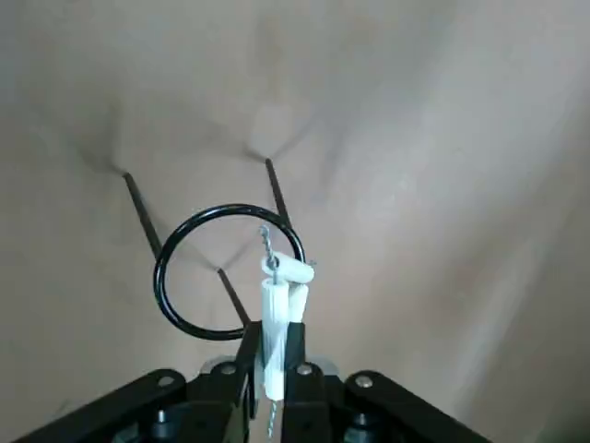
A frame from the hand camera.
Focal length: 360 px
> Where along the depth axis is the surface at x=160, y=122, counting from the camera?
Around 26.4 cm.
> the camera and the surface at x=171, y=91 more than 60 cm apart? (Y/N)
N
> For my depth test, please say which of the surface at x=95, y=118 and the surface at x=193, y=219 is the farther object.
It's the surface at x=95, y=118.
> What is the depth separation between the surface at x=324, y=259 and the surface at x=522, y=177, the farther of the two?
The surface at x=522, y=177 is 5.7 cm farther back.
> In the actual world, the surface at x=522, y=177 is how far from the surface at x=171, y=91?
About 39.3 cm, straight-line.
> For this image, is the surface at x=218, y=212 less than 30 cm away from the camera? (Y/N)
Y
